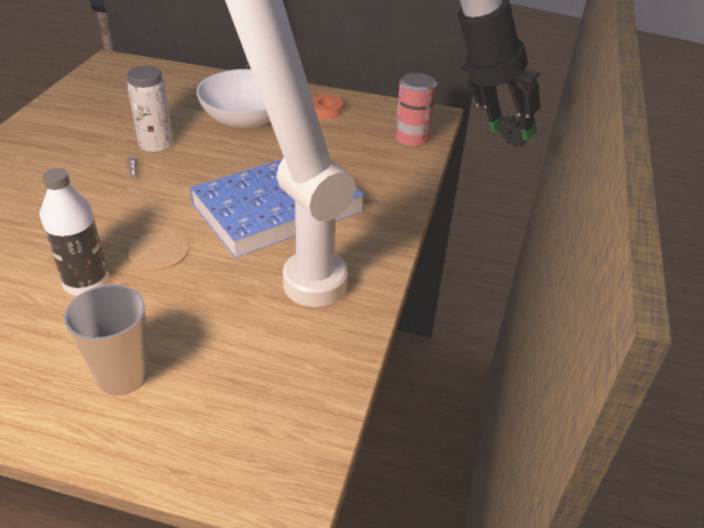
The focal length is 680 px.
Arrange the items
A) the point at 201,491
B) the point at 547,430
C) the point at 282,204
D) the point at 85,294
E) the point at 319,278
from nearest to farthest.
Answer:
1. the point at 547,430
2. the point at 201,491
3. the point at 85,294
4. the point at 319,278
5. the point at 282,204

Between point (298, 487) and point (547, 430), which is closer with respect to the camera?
point (547, 430)

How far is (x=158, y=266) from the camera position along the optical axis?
3.282 feet

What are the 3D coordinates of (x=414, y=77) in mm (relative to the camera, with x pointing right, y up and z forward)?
(112, 337, 1235)

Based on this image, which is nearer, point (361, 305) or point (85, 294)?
point (85, 294)

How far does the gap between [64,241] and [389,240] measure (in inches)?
18.58

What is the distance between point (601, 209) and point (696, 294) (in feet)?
5.803

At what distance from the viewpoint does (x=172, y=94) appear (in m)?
1.407

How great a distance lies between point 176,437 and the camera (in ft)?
2.582

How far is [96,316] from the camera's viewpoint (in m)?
0.820

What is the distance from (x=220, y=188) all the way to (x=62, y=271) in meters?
0.284

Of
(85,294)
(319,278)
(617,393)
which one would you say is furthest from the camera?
(319,278)

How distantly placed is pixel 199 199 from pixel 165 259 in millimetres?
125

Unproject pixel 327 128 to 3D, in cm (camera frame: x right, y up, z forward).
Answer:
(-4.8, 26.4, 132.8)

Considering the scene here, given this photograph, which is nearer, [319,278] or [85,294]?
[85,294]

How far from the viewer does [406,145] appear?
4.212ft

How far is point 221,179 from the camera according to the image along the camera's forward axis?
112.2 centimetres

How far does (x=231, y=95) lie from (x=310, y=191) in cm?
63.4

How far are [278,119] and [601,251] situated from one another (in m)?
0.381

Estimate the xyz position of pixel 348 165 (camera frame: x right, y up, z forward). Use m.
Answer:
(-0.007, 0.177, 1.231)

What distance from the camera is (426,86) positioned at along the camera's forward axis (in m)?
1.211

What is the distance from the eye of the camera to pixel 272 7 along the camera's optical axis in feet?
2.168

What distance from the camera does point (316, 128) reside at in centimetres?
78.5
